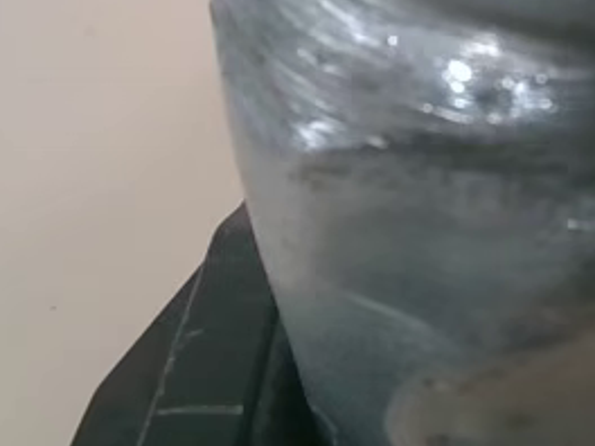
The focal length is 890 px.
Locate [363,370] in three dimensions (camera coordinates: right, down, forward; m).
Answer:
(0.004, 0.009, 0.059)

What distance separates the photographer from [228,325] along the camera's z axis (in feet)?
0.23

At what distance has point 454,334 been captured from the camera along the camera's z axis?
2.12 inches

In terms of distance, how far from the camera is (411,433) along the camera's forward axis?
5.9cm

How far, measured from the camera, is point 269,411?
0.208 ft

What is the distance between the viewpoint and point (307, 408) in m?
0.07

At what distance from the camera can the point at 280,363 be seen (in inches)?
2.59

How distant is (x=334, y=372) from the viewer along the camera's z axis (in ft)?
0.20

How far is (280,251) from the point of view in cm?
5.9

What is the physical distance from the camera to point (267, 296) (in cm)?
7.0
